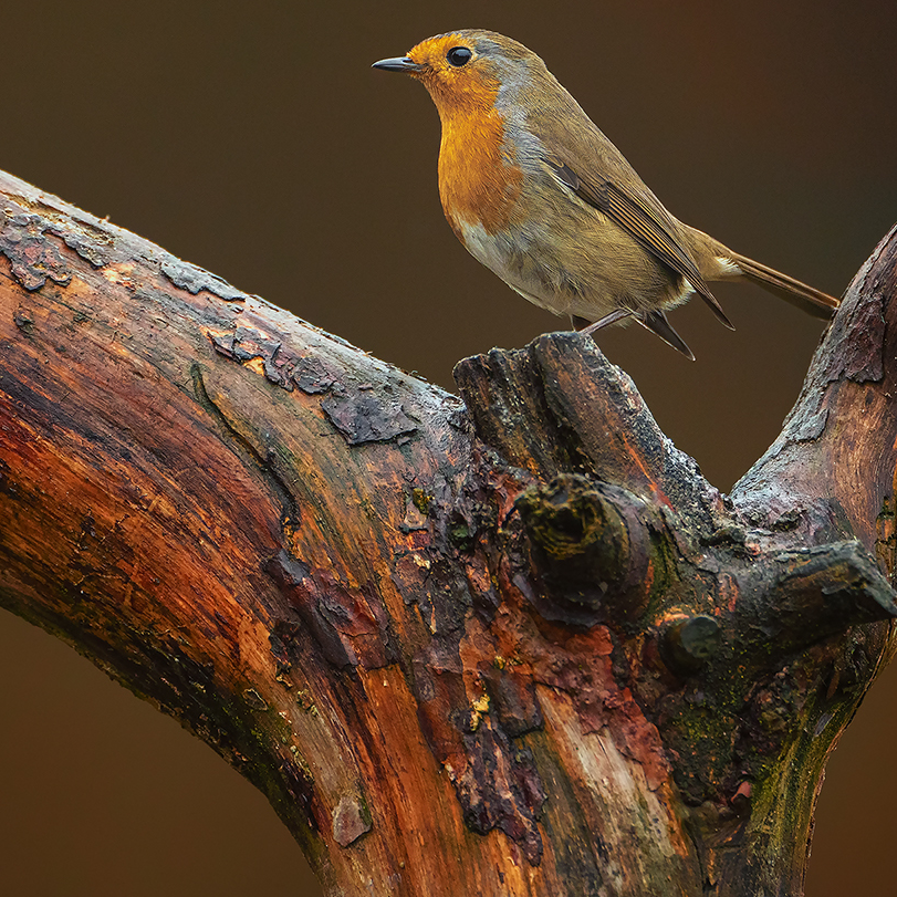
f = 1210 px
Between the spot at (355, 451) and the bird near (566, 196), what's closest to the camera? The spot at (355, 451) is closest.
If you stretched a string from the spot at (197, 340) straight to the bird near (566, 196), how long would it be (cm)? 11.3 centimetres
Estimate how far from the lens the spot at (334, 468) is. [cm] Somewhere near 22.1 centimetres.
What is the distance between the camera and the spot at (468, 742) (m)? I'd estimate 0.201 metres.
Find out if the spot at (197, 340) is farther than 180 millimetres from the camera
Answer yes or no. yes
